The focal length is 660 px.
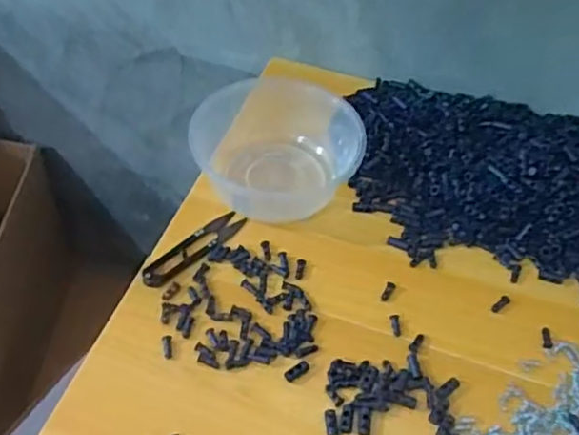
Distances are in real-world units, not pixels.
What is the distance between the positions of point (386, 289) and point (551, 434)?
0.153 metres

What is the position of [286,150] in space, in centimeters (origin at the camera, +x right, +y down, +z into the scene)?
(-0.3, -6.3, 62.0)

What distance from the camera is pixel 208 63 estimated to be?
2.466ft

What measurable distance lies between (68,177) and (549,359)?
74.4 centimetres

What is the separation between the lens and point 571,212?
0.545 m

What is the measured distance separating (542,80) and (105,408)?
0.490 metres

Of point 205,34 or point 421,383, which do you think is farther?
point 205,34

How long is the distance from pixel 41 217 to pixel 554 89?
2.368ft

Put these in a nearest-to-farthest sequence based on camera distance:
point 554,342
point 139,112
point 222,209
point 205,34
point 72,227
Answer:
1. point 554,342
2. point 222,209
3. point 205,34
4. point 139,112
5. point 72,227

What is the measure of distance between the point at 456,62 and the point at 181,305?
1.201ft

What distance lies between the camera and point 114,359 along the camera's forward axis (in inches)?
18.26

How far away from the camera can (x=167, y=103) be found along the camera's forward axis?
81.2 centimetres

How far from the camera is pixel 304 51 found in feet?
2.294

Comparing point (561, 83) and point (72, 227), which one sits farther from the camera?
point (72, 227)

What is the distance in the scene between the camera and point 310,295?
0.511m

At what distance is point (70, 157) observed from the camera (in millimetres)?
971

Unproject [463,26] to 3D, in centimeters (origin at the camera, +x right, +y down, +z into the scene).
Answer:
(16.7, -18.3, 63.9)

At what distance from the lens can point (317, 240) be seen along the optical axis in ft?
1.797

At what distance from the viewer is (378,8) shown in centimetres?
64.5

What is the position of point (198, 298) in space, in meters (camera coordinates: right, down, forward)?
(-0.070, 0.062, 0.506)

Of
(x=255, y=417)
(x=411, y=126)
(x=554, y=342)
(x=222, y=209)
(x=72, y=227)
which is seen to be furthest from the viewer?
(x=72, y=227)

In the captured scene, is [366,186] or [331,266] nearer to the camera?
[331,266]

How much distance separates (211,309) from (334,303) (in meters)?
0.094
